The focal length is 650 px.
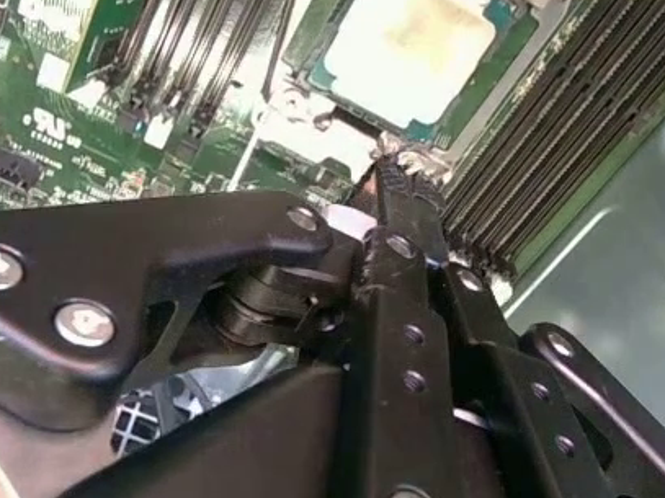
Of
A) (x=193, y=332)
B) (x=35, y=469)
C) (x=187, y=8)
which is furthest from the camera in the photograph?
(x=187, y=8)

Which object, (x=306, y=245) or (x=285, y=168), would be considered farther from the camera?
(x=285, y=168)

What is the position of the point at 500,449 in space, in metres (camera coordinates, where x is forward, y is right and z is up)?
(0.087, 0.023, -0.027)

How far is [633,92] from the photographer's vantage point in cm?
21.1

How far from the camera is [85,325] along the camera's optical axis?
0.070 m

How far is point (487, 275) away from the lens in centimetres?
24.0

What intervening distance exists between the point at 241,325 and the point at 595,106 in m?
0.158

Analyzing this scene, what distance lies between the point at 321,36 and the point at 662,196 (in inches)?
4.77

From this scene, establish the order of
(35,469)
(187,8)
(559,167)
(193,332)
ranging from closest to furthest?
(35,469) → (193,332) → (187,8) → (559,167)

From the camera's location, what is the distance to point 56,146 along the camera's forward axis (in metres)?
0.232

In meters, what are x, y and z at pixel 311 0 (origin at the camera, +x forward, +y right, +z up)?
(0.198, -0.007, 0.076)

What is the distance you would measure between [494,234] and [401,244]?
0.126 metres

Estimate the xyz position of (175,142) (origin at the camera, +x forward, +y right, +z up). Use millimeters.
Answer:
(211, -51, 35)

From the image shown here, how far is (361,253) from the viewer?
11.9 centimetres

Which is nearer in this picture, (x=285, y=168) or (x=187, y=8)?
(x=187, y=8)

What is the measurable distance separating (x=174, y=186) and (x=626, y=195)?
0.530 feet

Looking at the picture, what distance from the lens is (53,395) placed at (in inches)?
2.60

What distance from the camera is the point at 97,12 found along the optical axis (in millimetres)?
173

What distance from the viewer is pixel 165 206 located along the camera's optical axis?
9.8 centimetres

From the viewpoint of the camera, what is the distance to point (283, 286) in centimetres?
10.8

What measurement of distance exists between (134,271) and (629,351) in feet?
0.527

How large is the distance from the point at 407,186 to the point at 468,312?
0.160 ft

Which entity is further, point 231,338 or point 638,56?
point 638,56
